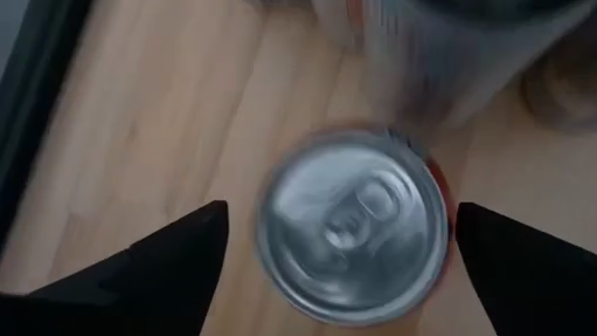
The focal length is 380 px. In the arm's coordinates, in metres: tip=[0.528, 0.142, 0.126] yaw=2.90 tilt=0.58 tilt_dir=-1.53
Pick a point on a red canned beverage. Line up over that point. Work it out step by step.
Red canned beverage: pixel (354, 227)
Where the gripper would land: (347, 221)
Gap right in the picture ≈ 0.002 m
Gap up in the picture ≈ -0.001 m
Picture right, in the arm's axes = (cos(yaw), sin(yaw)) = (cos(2.90), sin(2.90)) = (-0.971, 0.239)
Picture up, in the arm's axes = (-sin(yaw), cos(yaw)) = (-0.239, -0.971)
Move = gap right × picture right + gap up × picture up = 0.002 × (-0.971, 0.239) + (-0.001) × (-0.239, -0.971) = (-0.002, 0.001) m
Goal = tip + move = (0.528, 0.142) + (-0.002, 0.001) = (0.526, 0.143) m
Length of the move = √((-0.002)² + 0.001²) = 0.002 m
Lined up already (within 0.02 m)? 0.002 < 0.02, so yes
